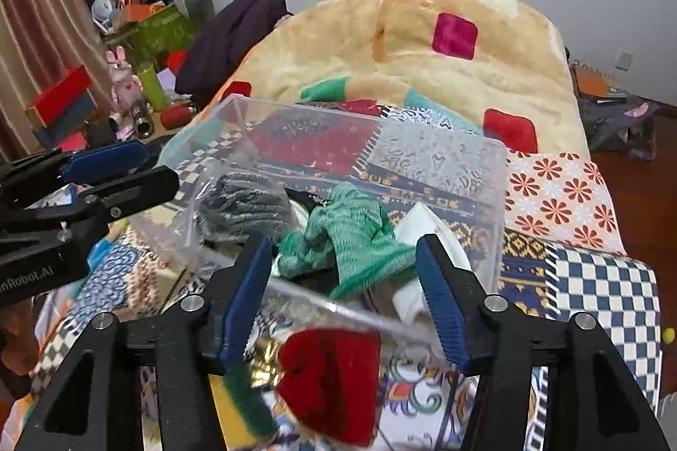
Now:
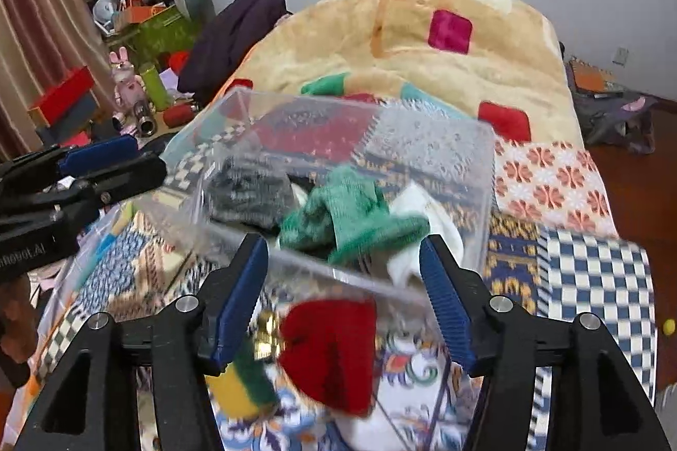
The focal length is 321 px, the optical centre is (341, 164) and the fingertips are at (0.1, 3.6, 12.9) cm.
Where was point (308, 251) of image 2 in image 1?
[308, 278]
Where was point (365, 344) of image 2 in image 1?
[367, 373]
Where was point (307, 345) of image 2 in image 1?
[306, 373]
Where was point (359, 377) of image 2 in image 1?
[361, 406]
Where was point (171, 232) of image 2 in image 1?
[164, 247]
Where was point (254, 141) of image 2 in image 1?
[251, 152]
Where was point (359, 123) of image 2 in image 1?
[360, 132]
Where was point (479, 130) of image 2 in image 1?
[485, 140]
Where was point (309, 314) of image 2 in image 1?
[309, 342]
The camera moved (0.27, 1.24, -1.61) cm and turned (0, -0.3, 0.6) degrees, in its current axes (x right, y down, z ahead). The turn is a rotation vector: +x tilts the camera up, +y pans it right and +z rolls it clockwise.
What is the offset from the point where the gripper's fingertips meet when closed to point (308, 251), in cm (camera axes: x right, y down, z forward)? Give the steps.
Match in image 1: (308, 278)
Lens distortion: too large to triangulate
Depth by eye: about 20.4 cm
Right of the camera: about -2.1 cm
Down from the camera: about 5.7 cm
From the fingertips = (right, down, depth) - fingertips = (-2.1, 5.7, 20.4) - (0.1, 3.6, 12.9) = (-2.2, 2.1, 7.5) cm
Between the fingers? no
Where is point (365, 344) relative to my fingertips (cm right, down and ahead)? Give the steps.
Match in image 1: (367, 373)
Lens distortion: too large to triangulate
Depth by eye: about 16.5 cm
Right of the camera: about 1.4 cm
Down from the camera: about 10.5 cm
From the fingertips = (right, down, depth) - fingertips = (1.4, 10.5, 16.5) - (0.1, 3.6, 12.9) = (1.3, 6.9, 3.6) cm
Between the fingers? no
